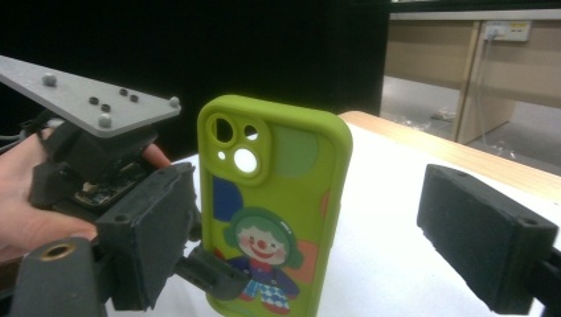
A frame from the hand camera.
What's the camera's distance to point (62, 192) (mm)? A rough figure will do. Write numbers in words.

one hundred fifty-three millimetres

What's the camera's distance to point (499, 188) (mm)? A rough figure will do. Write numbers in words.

three hundred thirty-two millimetres

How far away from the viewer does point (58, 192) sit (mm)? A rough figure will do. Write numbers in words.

one hundred fifty-two millimetres

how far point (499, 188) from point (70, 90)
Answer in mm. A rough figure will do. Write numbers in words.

four hundred twelve millimetres

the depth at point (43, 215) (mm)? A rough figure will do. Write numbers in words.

one hundred forty-six millimetres

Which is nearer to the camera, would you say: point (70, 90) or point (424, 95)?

point (70, 90)

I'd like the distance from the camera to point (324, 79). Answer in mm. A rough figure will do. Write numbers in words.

one thousand six hundred seven millimetres

